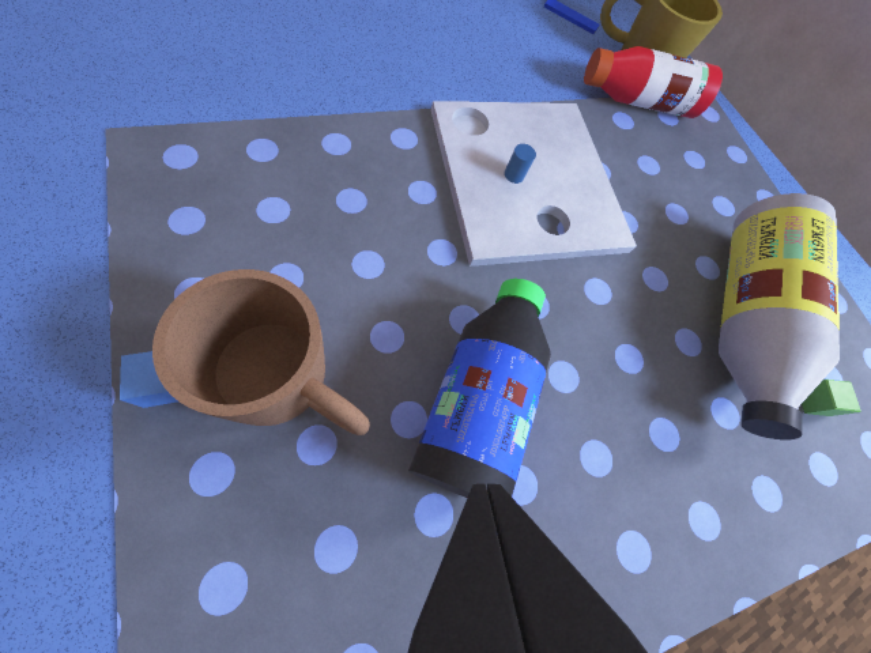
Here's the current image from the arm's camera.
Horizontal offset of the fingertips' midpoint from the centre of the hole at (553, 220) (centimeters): 22 centimetres
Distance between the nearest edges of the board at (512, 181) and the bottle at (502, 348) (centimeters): 3 centimetres
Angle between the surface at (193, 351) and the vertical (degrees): 3 degrees
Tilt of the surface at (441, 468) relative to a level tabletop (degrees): 34 degrees
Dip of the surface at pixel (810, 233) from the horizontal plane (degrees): 16 degrees
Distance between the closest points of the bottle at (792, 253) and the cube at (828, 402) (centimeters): 2 centimetres
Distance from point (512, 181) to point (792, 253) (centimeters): 21 centimetres
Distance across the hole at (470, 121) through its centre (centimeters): 3 centimetres
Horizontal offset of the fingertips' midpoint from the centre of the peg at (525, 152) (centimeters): 25 centimetres
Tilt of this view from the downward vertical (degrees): 24 degrees
